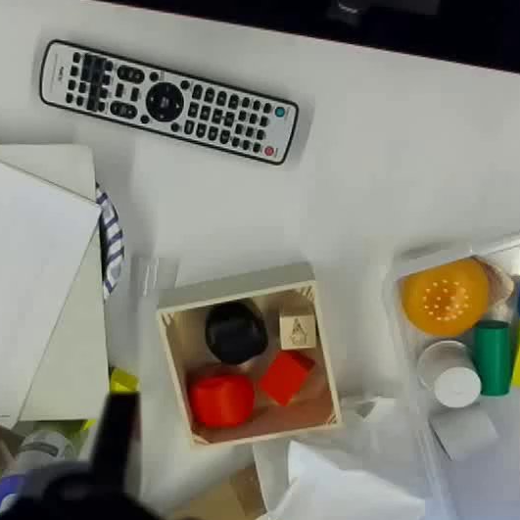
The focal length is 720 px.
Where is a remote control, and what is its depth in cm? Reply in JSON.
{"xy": [157, 99], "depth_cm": 57.0}
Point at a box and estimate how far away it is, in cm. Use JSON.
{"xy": [279, 288], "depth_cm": 58.8}
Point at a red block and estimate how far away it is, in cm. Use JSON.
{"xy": [283, 381], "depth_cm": 63.0}
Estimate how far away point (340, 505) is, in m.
0.586
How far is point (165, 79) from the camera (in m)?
0.565
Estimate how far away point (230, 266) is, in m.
0.636
